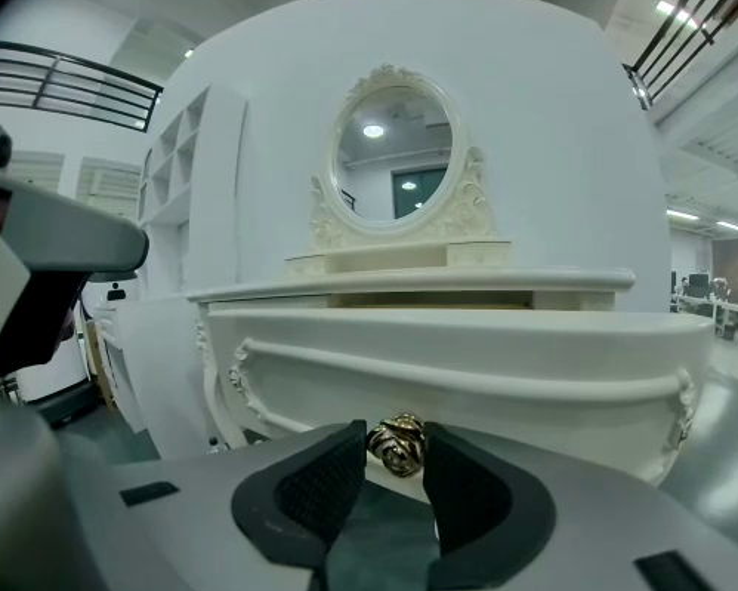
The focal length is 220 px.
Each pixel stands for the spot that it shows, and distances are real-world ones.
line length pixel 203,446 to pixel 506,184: 158.5 centimeters.
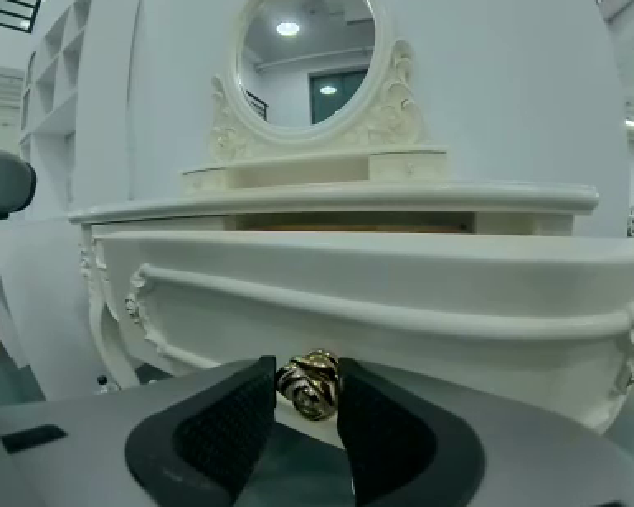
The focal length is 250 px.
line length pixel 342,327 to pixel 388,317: 2.1 centimeters.
